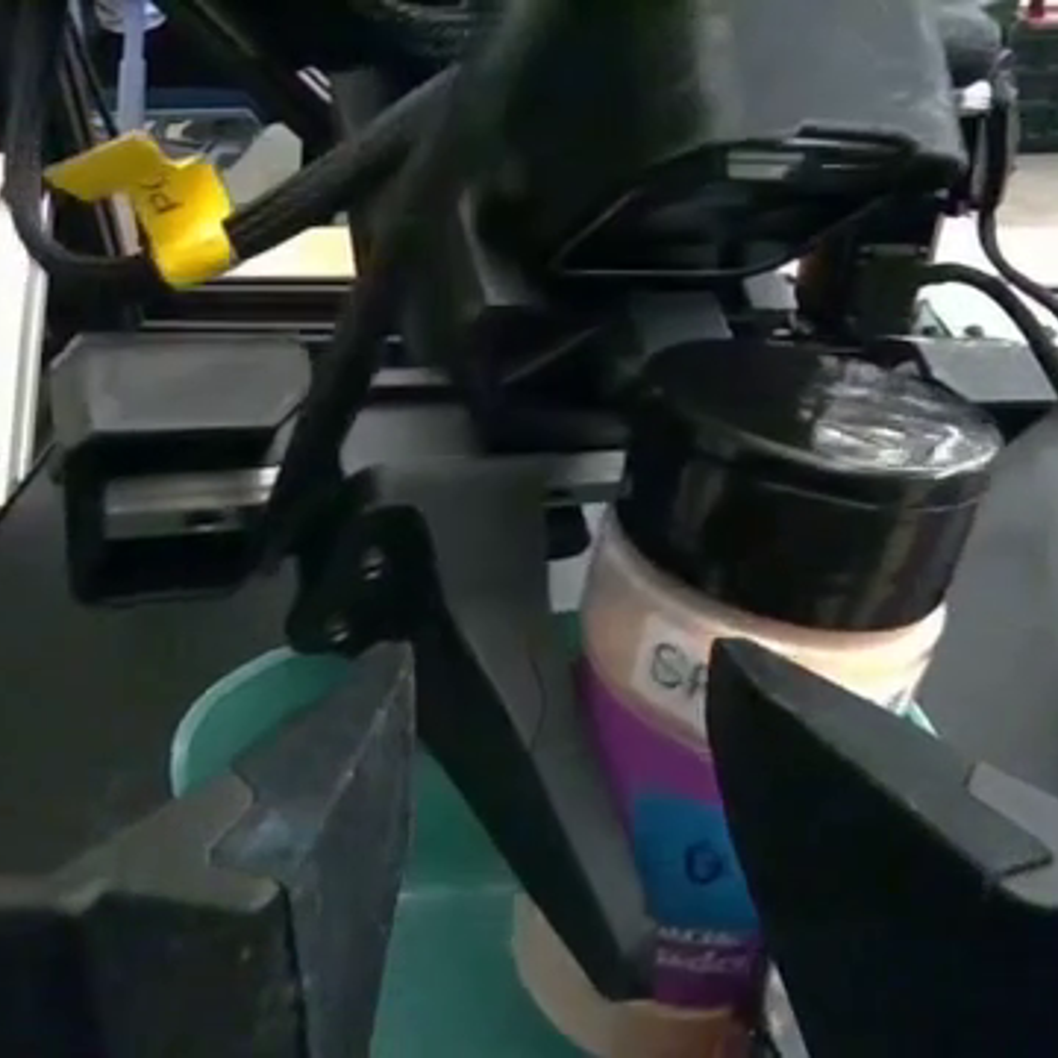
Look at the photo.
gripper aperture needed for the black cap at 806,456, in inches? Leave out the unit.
1.6
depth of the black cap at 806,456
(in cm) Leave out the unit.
10.7
